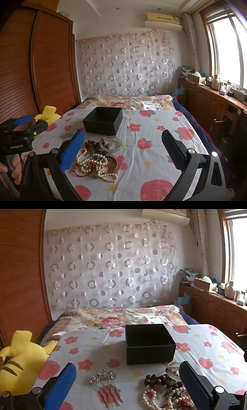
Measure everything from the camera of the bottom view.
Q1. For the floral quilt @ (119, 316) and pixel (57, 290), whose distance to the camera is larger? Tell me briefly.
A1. My answer is pixel (57, 290).

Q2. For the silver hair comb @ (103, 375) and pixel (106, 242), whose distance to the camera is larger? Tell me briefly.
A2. My answer is pixel (106, 242).

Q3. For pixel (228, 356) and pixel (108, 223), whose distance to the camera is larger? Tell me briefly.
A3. My answer is pixel (108, 223).

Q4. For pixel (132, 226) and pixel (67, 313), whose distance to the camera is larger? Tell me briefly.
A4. My answer is pixel (132, 226).

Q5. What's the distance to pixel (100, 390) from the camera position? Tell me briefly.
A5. 0.23 metres, roughly.

